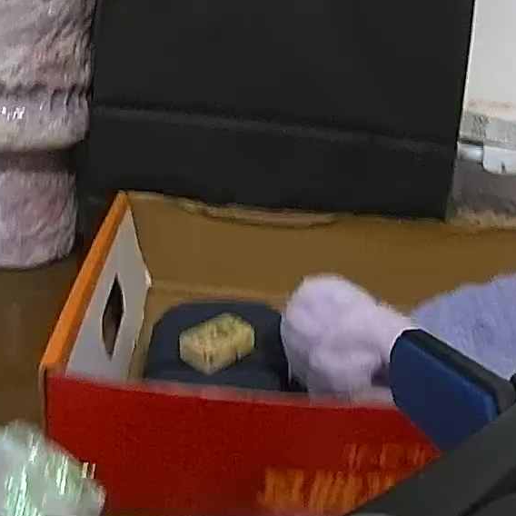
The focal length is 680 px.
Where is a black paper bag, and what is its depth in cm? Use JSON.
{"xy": [283, 26], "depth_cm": 43.5}
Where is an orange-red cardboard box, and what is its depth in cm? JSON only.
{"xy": [233, 450], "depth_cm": 24.0}
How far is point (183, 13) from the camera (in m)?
0.44
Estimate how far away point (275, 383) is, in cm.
29.9
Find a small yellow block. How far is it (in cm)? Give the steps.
Pixel: (220, 341)
Edge pixels: (183, 360), (251, 325)
Apparent size = √((251 − 183)² + (360 − 325)²) = 76 px
True size ≈ 3.8 cm
Depth = focal length × true size ÷ apparent size = 680 × 3.8 ÷ 76 = 34.0 cm
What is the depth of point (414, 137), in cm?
43.9
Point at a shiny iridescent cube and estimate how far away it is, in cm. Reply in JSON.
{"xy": [24, 477], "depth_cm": 20.3}
